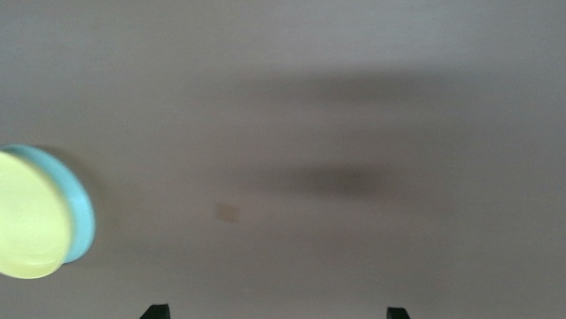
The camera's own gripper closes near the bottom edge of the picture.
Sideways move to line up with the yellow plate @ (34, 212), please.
33.2 centimetres to the left

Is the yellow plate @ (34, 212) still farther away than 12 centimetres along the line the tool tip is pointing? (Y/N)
Y

